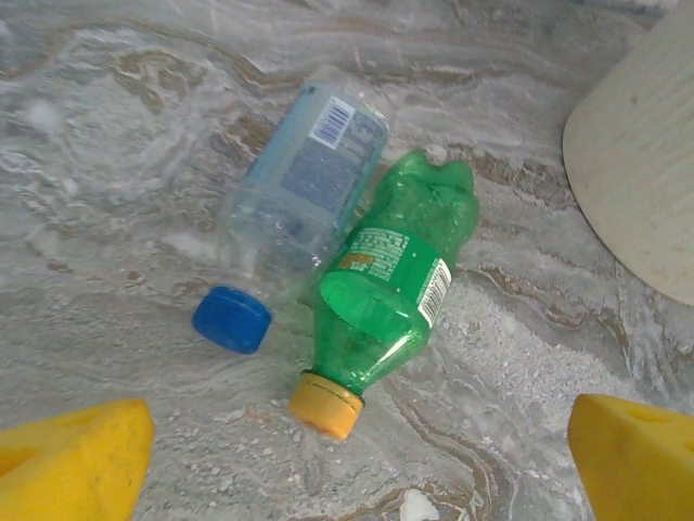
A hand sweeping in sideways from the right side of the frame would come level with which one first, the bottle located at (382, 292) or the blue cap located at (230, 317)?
the bottle
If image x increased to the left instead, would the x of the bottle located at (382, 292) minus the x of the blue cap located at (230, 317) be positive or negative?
negative
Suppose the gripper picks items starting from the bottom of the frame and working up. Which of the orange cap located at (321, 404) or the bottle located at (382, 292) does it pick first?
the orange cap
